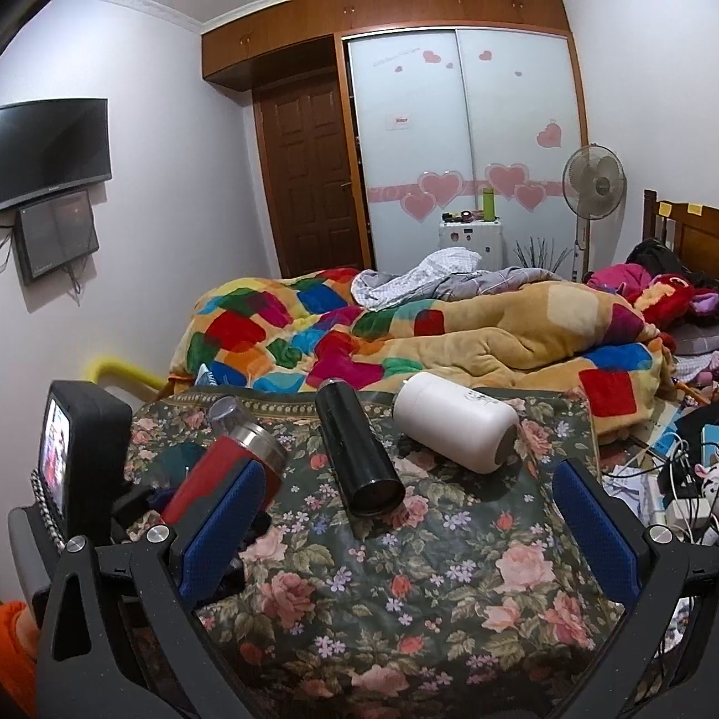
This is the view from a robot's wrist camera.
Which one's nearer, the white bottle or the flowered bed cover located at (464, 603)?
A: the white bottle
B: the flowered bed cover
B
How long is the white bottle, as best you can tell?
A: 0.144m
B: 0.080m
A
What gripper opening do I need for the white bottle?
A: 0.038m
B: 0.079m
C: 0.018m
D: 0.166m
B
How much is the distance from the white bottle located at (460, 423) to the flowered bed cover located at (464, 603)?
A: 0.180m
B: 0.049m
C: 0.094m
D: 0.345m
A
